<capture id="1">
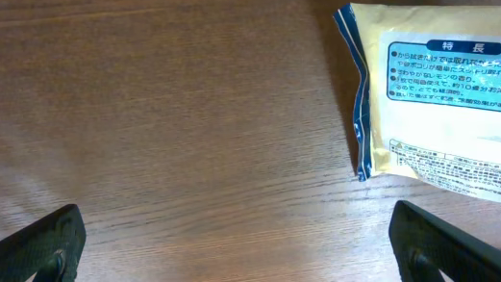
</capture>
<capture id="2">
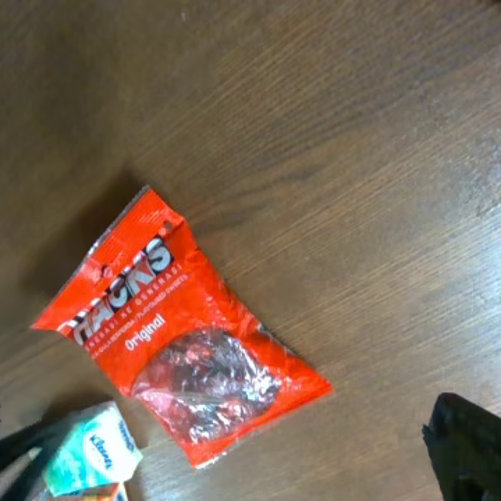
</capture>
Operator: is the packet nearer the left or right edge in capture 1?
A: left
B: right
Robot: B: right
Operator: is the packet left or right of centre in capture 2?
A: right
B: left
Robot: B: left
